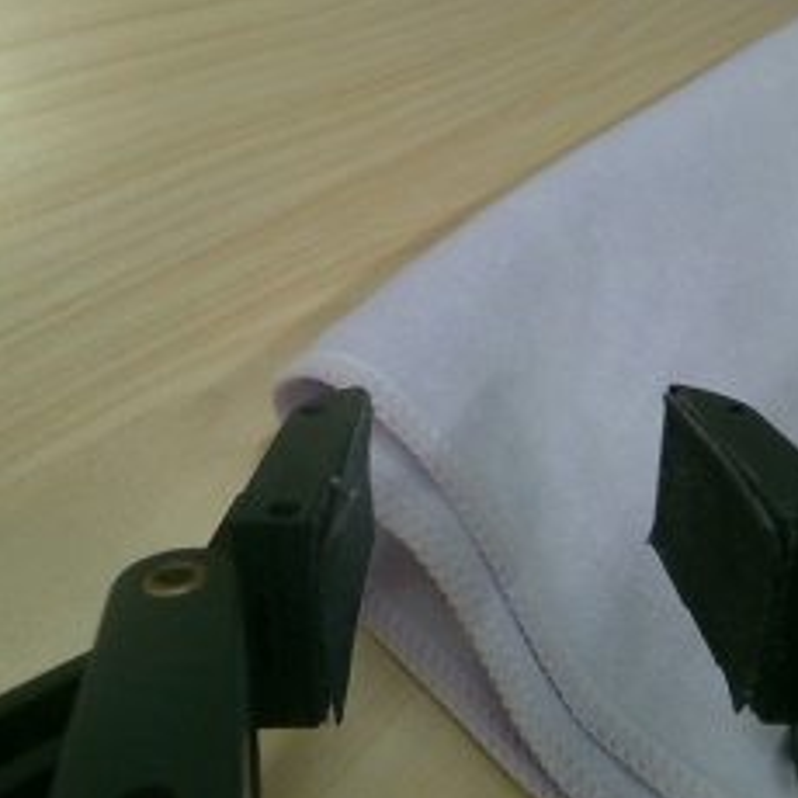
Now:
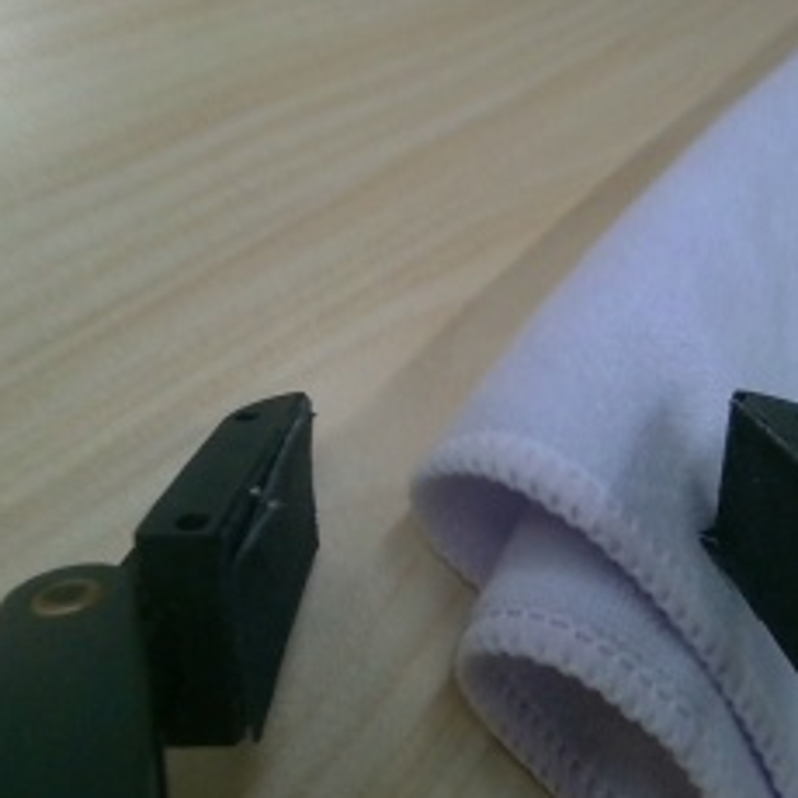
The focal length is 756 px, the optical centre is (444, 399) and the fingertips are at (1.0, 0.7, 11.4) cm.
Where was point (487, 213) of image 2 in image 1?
[382, 237]
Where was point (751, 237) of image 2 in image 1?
[571, 235]
